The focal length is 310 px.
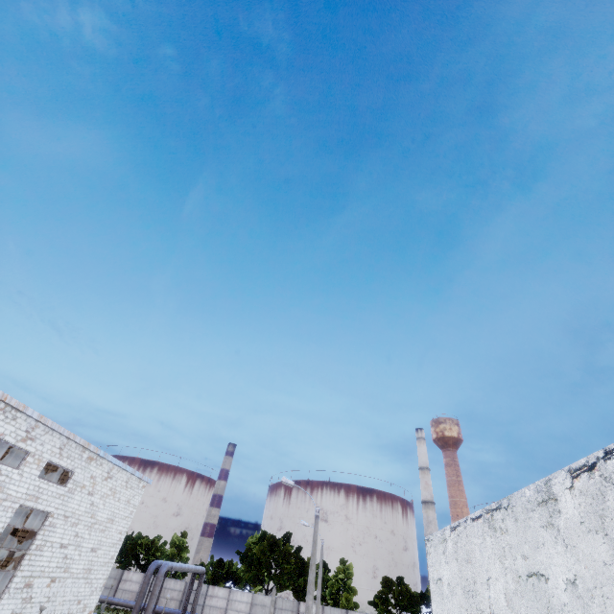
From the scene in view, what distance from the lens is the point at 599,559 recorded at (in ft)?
17.1

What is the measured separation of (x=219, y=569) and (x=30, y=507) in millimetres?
32976

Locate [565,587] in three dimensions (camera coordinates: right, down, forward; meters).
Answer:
(4.98, 5.40, 5.91)

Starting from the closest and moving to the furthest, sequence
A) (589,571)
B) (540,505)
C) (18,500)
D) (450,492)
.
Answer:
1. (589,571)
2. (540,505)
3. (18,500)
4. (450,492)

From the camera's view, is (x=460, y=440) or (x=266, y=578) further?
(x=460, y=440)

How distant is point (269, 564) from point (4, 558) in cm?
3037

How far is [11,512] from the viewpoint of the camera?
18188mm

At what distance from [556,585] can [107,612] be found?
50807 mm

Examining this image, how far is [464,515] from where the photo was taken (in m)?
68.4

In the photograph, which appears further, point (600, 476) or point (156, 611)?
point (156, 611)

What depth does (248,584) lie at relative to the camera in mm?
43219

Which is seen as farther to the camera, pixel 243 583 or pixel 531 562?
pixel 243 583

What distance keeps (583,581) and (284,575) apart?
45836 millimetres

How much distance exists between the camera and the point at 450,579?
1156cm

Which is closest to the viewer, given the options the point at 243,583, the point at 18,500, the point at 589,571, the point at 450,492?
the point at 589,571

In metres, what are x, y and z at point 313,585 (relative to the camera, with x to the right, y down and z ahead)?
(0.32, 14.25, 15.70)

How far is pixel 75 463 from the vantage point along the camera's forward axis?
22.5 meters

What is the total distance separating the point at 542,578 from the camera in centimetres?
656

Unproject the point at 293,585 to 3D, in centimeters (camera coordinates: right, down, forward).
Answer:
(-193, 3864, 4256)

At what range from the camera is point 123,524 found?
2798 cm

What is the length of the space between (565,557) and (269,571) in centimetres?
4540

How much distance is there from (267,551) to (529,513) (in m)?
43.3

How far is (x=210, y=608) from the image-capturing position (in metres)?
37.3
